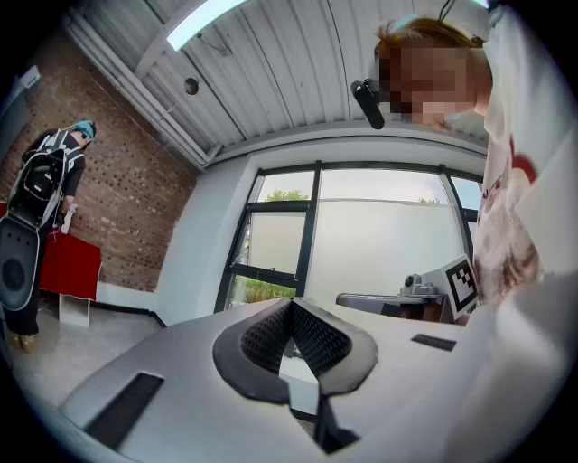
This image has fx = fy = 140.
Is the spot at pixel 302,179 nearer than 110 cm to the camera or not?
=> No.
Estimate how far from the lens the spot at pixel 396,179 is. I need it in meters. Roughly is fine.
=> 1.35 m.
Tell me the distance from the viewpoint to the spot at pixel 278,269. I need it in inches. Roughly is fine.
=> 58 in.
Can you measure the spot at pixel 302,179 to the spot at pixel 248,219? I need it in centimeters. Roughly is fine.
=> 90 cm.
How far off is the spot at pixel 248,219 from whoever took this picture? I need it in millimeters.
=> 1765 mm.
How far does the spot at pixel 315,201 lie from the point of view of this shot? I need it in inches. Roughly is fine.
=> 58 in.
